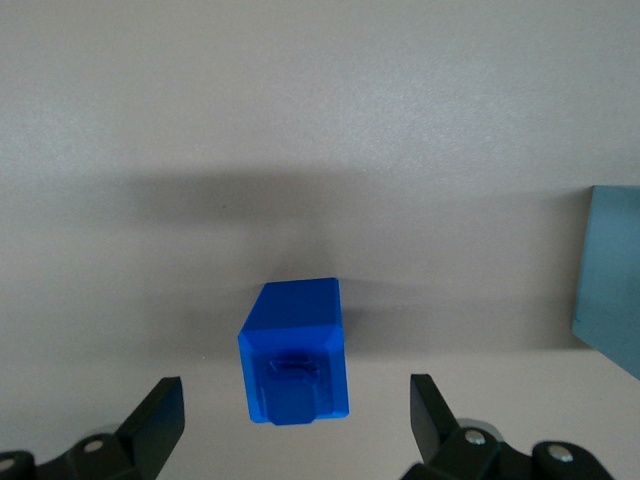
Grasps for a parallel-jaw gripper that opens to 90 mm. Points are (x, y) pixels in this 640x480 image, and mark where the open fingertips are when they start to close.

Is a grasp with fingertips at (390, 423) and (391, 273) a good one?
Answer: No

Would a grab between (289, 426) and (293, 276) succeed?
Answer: Yes

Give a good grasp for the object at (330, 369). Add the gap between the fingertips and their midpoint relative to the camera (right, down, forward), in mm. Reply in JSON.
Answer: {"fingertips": [[225, 359], [369, 353]], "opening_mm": 69, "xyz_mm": [-13, 55, 184]}

